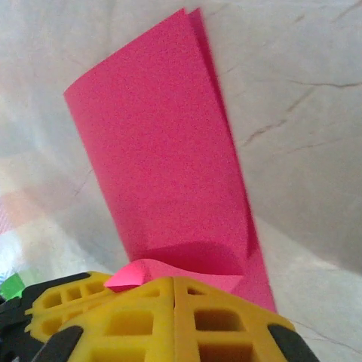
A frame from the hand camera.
[request] To get my fingers lined up with the sheet near [157, 151], which way and how far do I move sideways?
[reply] Left: 0.7 cm.
[request] What's the along-axis gap between the gripper tips and the sheet near [157, 151]?
[reply] 5.7 cm.
[request] Determine the vertical component, in the gripper camera image, of the sheet near [157, 151]'s offset from the gripper's pointing line.
[reply] Up: 2.6 cm.
